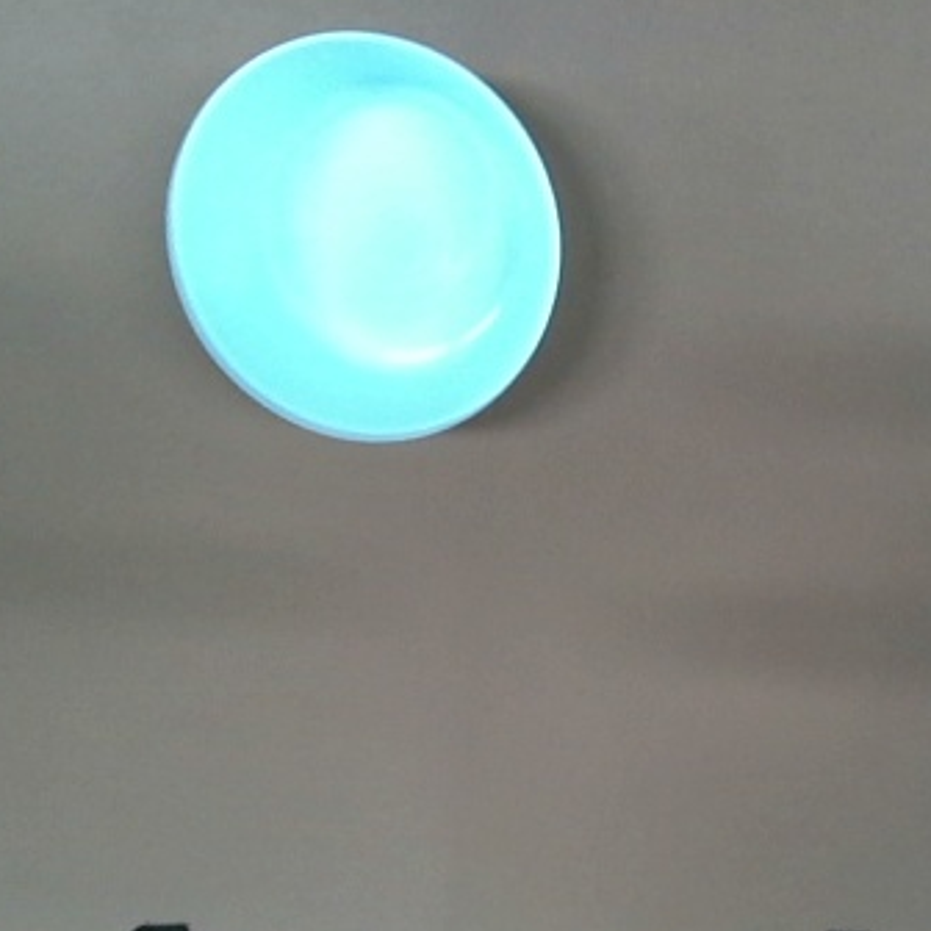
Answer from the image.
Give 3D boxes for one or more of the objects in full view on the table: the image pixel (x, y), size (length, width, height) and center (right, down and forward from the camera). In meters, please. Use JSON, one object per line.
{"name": "light blue bowl", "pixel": [364, 234], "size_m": [0.121, 0.119, 0.037], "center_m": [-0.029, -0.072, 0.366]}

